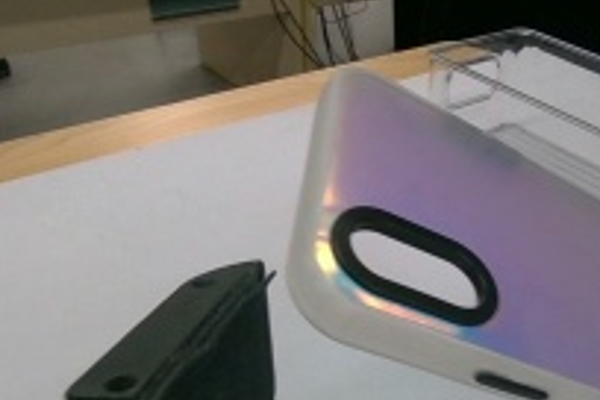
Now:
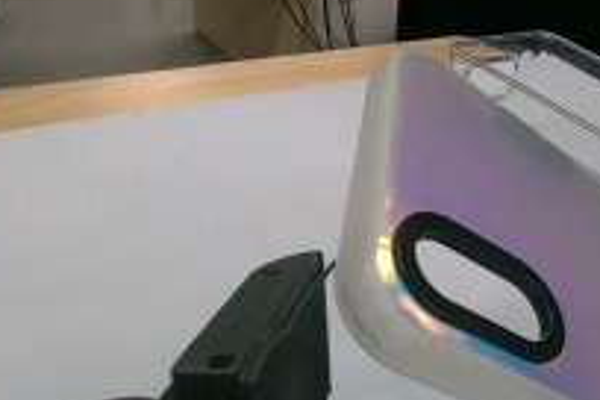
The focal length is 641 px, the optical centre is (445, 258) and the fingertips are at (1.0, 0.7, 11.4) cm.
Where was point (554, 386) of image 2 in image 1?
[490, 346]
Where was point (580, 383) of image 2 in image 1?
[516, 341]
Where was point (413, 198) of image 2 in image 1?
[350, 195]
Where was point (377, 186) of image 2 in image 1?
[318, 189]
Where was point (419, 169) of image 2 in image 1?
[358, 169]
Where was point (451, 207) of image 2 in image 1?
[388, 200]
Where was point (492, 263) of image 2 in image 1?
[428, 245]
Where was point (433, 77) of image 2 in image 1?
[371, 86]
